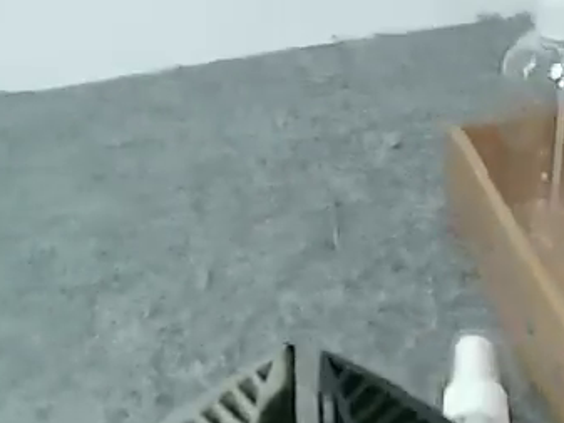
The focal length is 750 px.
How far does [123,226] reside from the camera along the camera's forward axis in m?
0.455

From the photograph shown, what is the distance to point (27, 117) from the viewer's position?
21.58 inches

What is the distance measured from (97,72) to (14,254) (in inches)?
7.87

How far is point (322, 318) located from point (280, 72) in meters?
0.225

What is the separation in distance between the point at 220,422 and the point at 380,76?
44.1 centimetres

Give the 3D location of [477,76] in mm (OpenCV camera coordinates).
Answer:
(134, -93, 509)

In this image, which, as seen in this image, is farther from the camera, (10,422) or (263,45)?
(263,45)

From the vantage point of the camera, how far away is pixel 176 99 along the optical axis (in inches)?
21.30

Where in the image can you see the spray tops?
(479,380)

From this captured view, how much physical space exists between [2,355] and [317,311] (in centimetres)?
15.9

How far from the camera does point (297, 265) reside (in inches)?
16.31

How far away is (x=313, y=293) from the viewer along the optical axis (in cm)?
39.9

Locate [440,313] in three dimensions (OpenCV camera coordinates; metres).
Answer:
(0.080, 0.052, 0.373)

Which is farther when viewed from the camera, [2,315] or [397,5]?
[397,5]

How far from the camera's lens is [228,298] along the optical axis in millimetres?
404

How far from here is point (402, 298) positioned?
38.6 centimetres

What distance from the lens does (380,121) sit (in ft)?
1.620
